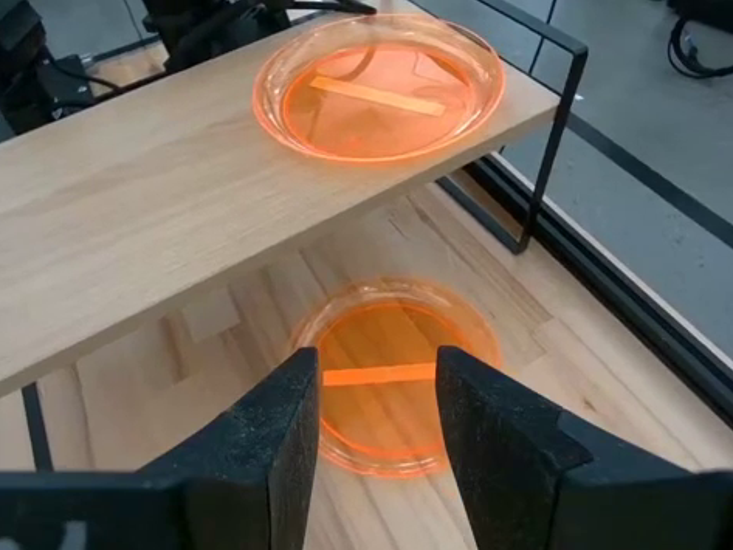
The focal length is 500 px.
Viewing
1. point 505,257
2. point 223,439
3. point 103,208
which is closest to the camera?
point 223,439

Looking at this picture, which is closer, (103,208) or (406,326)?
(103,208)

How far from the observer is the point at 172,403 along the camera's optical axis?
0.367 metres

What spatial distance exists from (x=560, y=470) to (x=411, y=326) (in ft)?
1.093

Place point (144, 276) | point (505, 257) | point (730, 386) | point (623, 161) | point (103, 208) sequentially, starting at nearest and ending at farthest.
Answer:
point (144, 276) < point (103, 208) < point (730, 386) < point (505, 257) < point (623, 161)

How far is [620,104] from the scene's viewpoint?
5.837 feet

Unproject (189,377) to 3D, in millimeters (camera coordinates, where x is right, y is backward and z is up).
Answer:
(-136, -379, -79)

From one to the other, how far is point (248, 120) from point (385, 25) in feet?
0.415

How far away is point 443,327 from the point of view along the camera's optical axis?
15.42 inches

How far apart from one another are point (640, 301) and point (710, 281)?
46.06 inches

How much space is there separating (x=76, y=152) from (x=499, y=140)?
0.271m

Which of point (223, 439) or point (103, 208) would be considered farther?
point (103, 208)

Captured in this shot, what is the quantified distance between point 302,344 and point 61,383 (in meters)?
0.194

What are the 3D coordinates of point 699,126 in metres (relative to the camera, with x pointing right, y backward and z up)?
(1.072, -1.685, 0.480)

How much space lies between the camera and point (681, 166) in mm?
1584

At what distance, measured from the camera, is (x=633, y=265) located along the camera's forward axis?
137.0cm

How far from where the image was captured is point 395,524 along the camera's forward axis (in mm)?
312

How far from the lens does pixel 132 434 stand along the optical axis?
0.354m

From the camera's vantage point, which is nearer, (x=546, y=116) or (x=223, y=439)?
(x=223, y=439)

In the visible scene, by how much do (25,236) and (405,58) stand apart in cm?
27.1

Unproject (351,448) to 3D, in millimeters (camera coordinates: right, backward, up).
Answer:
(-11, -341, -118)

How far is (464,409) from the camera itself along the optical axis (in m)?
0.090

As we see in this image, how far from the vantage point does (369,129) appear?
0.315m
